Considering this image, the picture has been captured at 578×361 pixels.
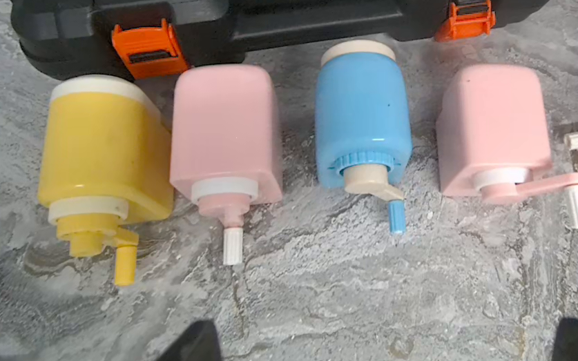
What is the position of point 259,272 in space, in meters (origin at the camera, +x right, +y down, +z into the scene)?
(-0.015, 0.052, 0.321)

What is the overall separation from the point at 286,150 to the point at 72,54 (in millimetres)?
142

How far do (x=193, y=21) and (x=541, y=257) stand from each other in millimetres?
271

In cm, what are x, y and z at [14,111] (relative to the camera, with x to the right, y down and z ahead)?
(-18.3, -4.9, 36.6)

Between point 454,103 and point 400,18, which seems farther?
point 400,18

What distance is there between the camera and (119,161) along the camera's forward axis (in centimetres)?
26.7

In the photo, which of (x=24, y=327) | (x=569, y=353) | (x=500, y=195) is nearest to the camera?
(x=569, y=353)

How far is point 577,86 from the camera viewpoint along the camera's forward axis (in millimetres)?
327

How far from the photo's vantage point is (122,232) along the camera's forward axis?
298 mm

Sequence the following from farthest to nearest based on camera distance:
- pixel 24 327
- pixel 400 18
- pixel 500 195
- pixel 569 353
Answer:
pixel 24 327
pixel 400 18
pixel 500 195
pixel 569 353

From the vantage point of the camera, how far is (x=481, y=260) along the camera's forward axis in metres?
0.307

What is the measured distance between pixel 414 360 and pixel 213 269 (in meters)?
0.136

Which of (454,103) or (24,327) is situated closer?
(454,103)

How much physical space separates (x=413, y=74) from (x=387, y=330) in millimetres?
170

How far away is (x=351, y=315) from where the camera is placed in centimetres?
30.9

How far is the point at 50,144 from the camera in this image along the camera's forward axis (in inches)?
10.62

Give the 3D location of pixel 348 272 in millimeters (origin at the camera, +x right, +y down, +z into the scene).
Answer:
(41, 54, 315)

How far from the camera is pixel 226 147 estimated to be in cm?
26.1

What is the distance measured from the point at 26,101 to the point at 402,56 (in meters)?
0.271

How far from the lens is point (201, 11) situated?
290mm

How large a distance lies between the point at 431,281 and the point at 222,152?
0.512 feet

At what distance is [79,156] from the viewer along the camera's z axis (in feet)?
0.858

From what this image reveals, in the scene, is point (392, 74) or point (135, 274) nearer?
point (392, 74)
